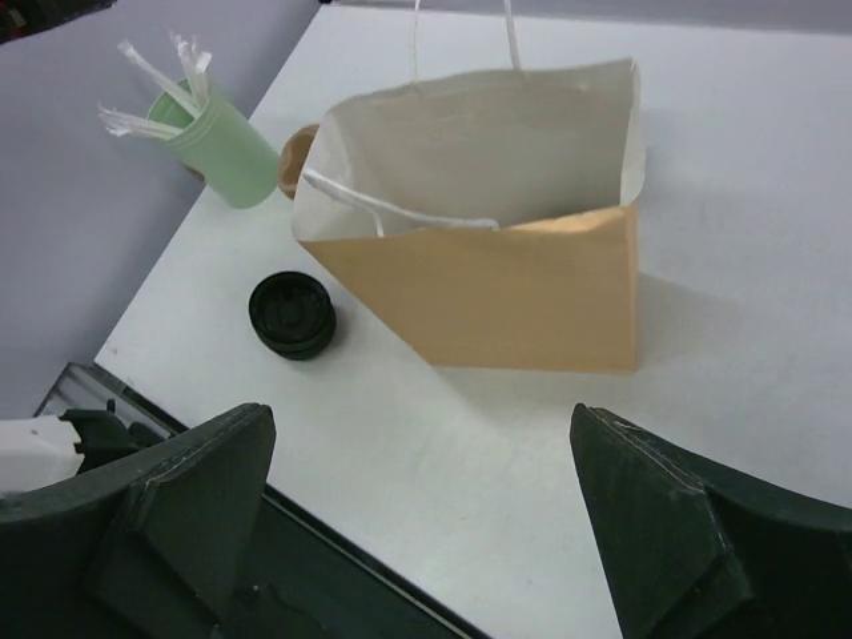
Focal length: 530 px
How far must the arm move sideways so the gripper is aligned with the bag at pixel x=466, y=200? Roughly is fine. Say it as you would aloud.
right four centimetres
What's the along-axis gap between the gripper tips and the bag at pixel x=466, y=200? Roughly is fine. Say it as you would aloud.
twenty-nine centimetres
